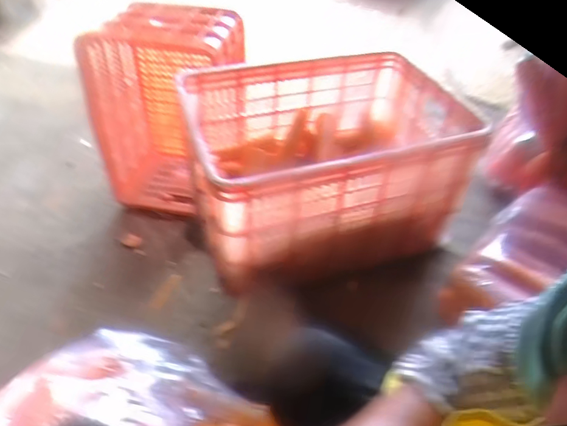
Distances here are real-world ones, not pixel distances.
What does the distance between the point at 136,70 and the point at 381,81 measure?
685 mm

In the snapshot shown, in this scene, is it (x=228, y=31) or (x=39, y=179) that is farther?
(x=39, y=179)

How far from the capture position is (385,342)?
0.945 m

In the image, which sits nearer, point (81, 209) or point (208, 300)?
point (208, 300)

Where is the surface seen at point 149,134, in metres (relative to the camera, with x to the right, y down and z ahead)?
(-0.412, -0.243, 1.401)

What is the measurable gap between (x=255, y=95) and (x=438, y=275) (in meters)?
0.513

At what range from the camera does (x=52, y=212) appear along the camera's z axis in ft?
4.311

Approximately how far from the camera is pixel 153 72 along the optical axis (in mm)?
1270

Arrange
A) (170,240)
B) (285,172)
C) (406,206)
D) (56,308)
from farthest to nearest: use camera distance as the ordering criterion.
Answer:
(170,240) → (56,308) → (406,206) → (285,172)

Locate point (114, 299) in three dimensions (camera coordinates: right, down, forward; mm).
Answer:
(-408, 209, 1097)

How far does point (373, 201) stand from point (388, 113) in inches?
12.65

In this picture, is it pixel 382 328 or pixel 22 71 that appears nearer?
pixel 382 328

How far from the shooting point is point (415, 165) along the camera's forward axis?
2.432 feet

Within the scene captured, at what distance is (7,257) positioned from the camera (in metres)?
1.154

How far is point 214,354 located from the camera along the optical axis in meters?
1.033

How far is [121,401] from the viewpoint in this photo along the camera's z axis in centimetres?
48.8

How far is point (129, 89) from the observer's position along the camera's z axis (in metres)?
1.257

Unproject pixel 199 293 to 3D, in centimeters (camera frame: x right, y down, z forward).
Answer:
(-20.3, 19.3, 109.3)

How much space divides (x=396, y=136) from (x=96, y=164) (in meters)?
0.890

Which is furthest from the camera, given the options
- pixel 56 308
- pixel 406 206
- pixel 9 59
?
pixel 9 59

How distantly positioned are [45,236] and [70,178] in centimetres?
19.5

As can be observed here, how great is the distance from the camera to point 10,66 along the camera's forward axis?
1.644 metres

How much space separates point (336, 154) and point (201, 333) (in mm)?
529
